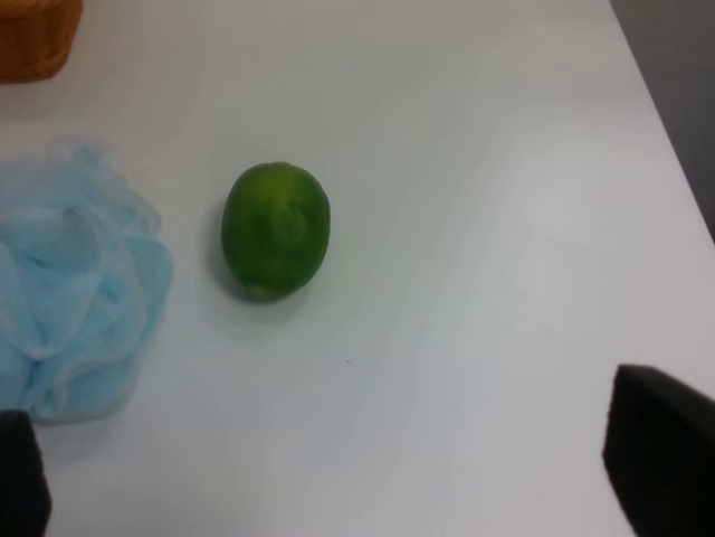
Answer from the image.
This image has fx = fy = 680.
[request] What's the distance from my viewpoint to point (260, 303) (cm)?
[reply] 30.2
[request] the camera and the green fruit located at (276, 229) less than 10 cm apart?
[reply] No
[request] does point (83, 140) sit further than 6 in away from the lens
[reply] Yes
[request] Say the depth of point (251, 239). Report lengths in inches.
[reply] 11.1
